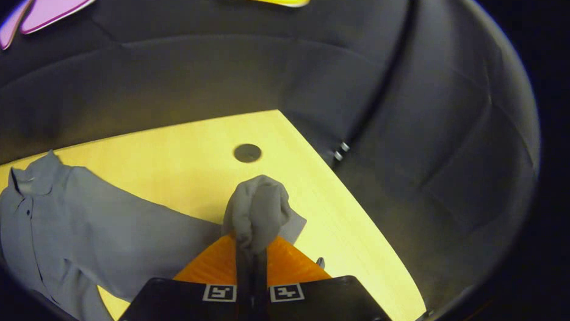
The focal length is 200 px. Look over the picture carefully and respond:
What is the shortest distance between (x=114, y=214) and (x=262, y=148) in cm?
28.7

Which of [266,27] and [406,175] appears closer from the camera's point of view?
[266,27]

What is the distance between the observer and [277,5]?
8.20 inches

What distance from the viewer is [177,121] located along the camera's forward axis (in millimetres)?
355

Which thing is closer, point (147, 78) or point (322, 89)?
point (147, 78)

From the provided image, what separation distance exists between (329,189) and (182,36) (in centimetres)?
35.3

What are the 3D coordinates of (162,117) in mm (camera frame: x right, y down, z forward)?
(-242, -96, 323)

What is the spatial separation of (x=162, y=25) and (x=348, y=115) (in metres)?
0.502

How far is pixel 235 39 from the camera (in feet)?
0.790

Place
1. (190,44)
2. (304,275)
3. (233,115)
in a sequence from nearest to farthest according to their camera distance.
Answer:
1. (304,275)
2. (190,44)
3. (233,115)

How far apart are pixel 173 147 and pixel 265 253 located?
0.296 metres

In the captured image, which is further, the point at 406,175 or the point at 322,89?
the point at 406,175

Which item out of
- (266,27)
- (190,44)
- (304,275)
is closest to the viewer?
(304,275)

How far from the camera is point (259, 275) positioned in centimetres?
9.0

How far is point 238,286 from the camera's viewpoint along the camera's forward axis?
77mm

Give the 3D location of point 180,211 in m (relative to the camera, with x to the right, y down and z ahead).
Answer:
(-0.142, 0.085, 0.237)

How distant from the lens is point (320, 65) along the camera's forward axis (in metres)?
0.363

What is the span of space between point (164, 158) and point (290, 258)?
0.964ft

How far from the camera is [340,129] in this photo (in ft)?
1.825

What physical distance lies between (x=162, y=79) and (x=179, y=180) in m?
0.192

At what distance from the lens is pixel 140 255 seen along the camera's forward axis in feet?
0.568

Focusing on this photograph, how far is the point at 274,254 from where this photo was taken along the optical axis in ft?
0.374

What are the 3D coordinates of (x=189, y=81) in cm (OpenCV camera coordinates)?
(-15.8, -15.3, 27.7)
